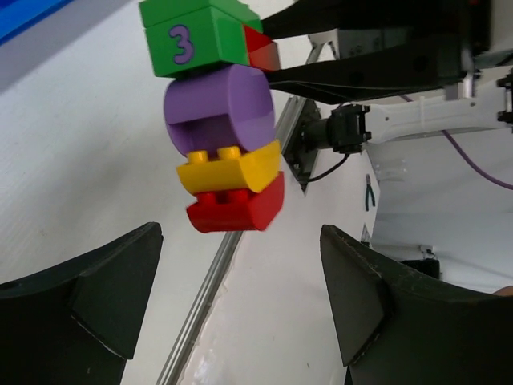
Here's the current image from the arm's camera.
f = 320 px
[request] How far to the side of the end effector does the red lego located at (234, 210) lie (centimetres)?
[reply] 0.2cm to the left
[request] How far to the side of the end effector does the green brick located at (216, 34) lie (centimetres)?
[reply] 0.8cm to the left
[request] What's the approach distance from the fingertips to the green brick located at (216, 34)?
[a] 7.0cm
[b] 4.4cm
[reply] [b]
